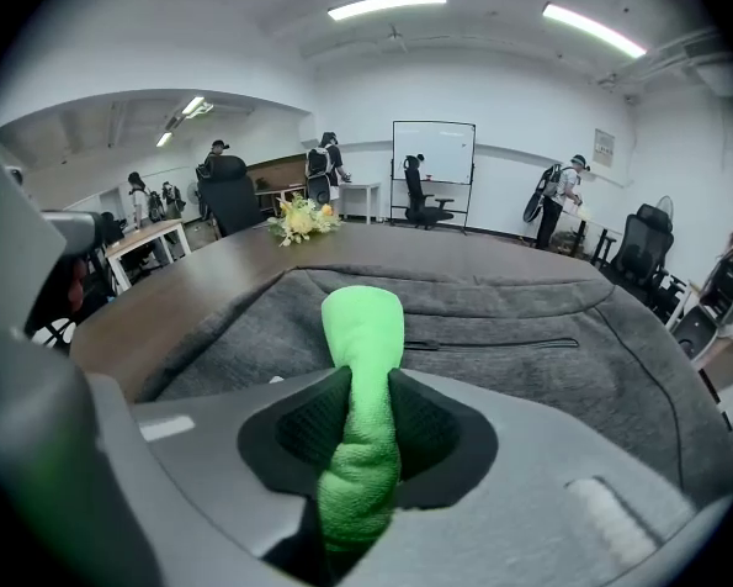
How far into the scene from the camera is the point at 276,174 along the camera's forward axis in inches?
135.21

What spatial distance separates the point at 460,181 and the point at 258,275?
2.866 metres

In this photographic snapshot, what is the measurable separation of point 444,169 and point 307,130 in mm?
2447

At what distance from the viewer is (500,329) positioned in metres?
0.134

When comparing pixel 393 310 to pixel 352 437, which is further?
pixel 393 310

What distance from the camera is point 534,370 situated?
9.8cm

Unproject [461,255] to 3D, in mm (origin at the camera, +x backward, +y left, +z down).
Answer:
(-373, -208, -80)

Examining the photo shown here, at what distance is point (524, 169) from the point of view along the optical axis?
6.195 ft

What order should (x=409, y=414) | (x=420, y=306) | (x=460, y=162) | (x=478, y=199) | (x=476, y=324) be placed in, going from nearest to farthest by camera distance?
1. (x=409, y=414)
2. (x=476, y=324)
3. (x=420, y=306)
4. (x=460, y=162)
5. (x=478, y=199)

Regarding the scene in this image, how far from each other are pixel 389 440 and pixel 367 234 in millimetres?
469

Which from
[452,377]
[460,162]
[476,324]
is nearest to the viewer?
[452,377]

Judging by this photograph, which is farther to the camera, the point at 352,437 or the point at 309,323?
the point at 309,323

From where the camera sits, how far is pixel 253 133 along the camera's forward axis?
2.934 meters

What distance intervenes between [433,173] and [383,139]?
1034 mm

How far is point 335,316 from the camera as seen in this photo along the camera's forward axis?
0.118 metres

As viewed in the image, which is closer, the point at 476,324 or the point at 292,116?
the point at 476,324

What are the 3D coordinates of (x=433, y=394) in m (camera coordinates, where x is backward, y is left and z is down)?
(-0.076, -0.029, 0.046)

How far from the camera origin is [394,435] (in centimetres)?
9.2

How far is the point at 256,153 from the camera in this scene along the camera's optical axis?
320.2 cm

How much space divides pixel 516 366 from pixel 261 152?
503.8cm

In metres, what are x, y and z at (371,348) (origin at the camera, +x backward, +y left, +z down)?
(-0.107, -0.003, 0.032)

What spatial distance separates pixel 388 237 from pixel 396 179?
8.573ft

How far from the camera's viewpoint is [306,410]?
76mm
